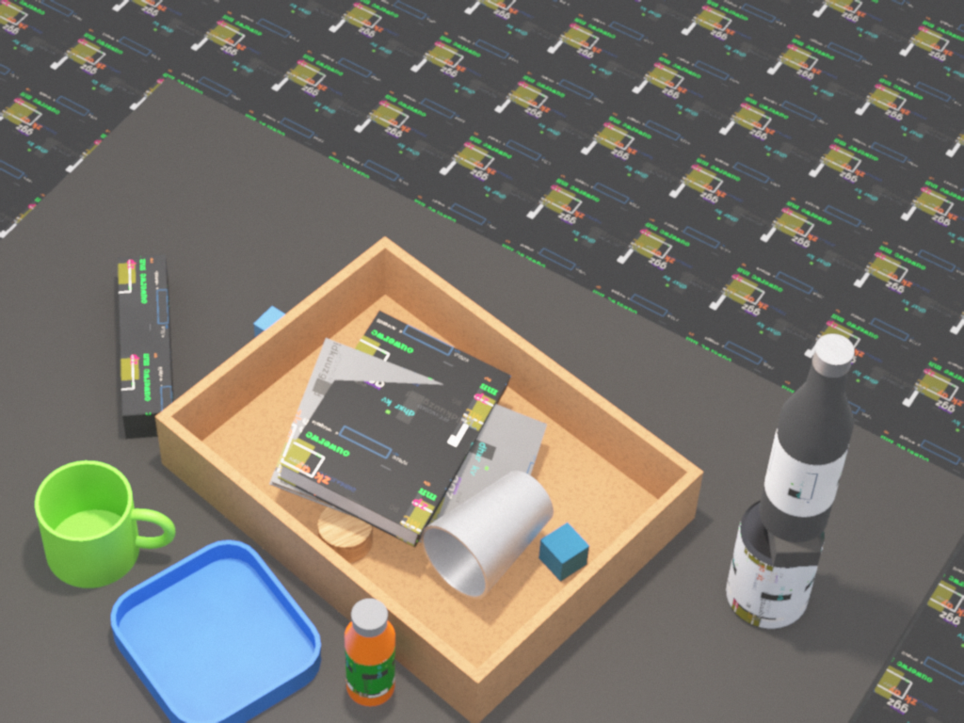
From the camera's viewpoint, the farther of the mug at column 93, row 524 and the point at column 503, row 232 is the point at column 503, row 232.
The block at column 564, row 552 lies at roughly 207cm from the camera.
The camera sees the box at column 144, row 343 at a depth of 219cm.
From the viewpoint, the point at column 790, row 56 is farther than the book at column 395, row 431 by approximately 170cm.
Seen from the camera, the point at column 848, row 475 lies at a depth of 217cm.
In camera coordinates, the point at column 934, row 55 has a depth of 381cm.
